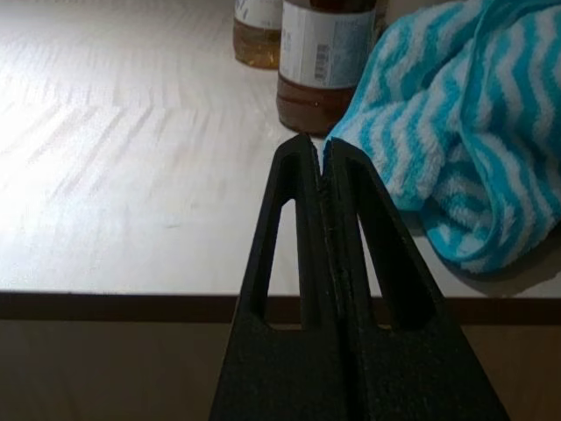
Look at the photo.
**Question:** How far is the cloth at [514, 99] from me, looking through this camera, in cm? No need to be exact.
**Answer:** approximately 28 centimeters

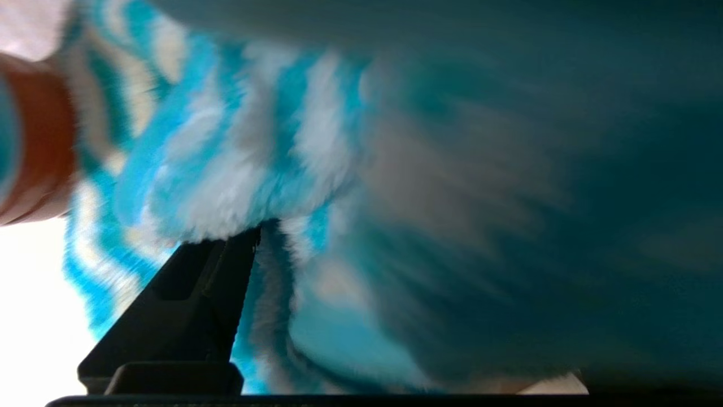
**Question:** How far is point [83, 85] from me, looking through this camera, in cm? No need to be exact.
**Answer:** approximately 13 centimeters

